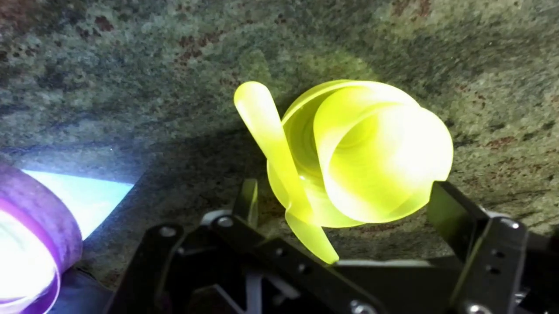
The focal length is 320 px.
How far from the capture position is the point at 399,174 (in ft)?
0.79

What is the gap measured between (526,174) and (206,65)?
0.31 metres

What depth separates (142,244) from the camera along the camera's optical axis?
102 mm

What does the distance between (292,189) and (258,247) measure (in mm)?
135

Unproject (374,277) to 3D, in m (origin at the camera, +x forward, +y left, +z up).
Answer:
(0.090, -0.026, -0.034)

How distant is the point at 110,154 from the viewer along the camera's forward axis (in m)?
0.26

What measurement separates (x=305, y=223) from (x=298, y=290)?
0.17 meters

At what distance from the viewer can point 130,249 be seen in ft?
1.03

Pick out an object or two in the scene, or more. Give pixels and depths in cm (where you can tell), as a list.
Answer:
- yellow cup [371, 162]: 25.7 cm
- yellow bowl [312, 97]
- yellow knife [275, 144]: 20.8 cm

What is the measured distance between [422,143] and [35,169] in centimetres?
30.2

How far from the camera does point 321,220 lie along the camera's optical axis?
260 mm

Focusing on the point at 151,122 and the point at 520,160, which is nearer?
the point at 151,122

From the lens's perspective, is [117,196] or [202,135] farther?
[117,196]

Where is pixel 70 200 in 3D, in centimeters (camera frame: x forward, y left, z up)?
(28.0, 18.4, -3.7)

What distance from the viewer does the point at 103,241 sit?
0.31 metres

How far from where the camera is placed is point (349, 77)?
0.815ft

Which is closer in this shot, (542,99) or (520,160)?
(542,99)

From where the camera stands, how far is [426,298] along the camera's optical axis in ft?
0.27
